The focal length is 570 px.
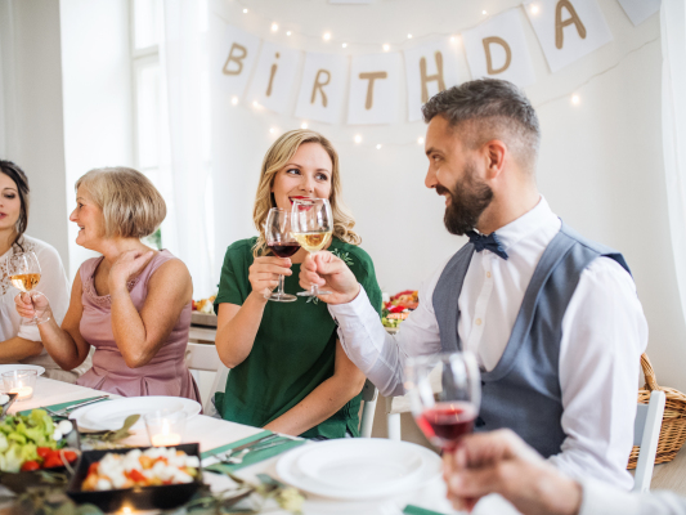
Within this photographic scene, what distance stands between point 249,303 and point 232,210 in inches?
104

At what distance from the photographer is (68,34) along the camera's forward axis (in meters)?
4.34

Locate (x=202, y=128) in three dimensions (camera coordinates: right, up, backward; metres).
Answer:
(-1.01, 0.93, -4.12)

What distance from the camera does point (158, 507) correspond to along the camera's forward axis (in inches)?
30.0

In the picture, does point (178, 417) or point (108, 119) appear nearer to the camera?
point (178, 417)

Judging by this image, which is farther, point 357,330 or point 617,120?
point 617,120

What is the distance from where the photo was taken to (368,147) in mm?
3552

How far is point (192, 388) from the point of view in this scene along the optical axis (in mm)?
2039

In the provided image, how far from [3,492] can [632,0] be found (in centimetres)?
287

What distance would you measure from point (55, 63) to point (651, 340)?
173 inches

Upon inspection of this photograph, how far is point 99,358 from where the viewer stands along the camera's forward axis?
1959 millimetres

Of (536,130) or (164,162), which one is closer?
(536,130)

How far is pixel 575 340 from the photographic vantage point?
1.10 metres

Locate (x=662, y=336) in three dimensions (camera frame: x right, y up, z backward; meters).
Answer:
(1.40, -0.35, -2.54)

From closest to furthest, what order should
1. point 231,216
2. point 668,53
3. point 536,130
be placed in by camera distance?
1. point 536,130
2. point 668,53
3. point 231,216

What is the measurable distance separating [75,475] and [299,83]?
330cm

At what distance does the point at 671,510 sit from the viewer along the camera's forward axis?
2.34 feet

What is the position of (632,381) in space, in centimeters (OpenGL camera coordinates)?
(54, -23, -107)

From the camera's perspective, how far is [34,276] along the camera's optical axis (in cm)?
175

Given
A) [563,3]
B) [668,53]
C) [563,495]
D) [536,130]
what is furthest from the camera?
[563,3]

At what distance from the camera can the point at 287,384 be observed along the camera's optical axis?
5.60ft

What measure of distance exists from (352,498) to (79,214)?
1620 mm

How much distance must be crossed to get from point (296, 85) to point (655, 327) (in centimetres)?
252
